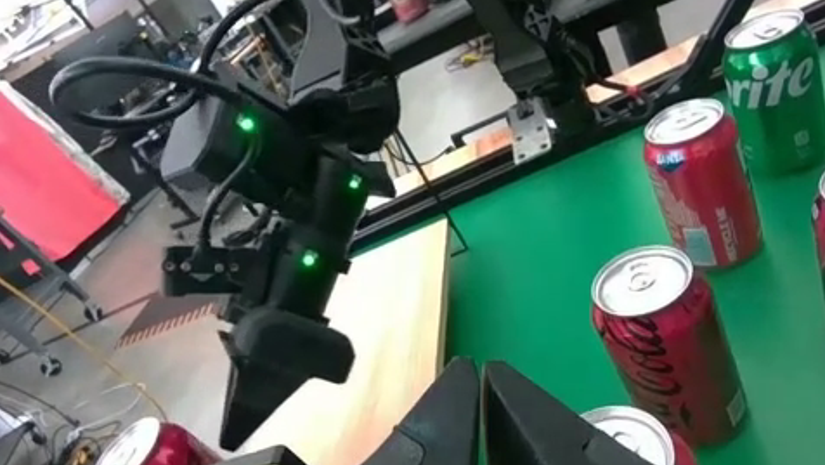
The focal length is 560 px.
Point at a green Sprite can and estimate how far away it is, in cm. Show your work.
Pixel: (772, 54)
Opposite edges: (763, 15), (789, 170)
Span in pixels = √((789 − 763)² + (170 − 15)²) = 157 px
True span ≈ 12.9 cm
Depth = focal length × true span / span in pixels = 560 × 12.9 / 157 = 46.0 cm
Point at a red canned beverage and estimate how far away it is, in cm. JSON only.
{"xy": [690, 155], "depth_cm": 38.5}
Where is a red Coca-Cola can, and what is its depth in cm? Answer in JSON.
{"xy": [155, 451], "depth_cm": 34.9}
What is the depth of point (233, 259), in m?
0.345
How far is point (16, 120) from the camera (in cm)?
475.5
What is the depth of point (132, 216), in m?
5.606
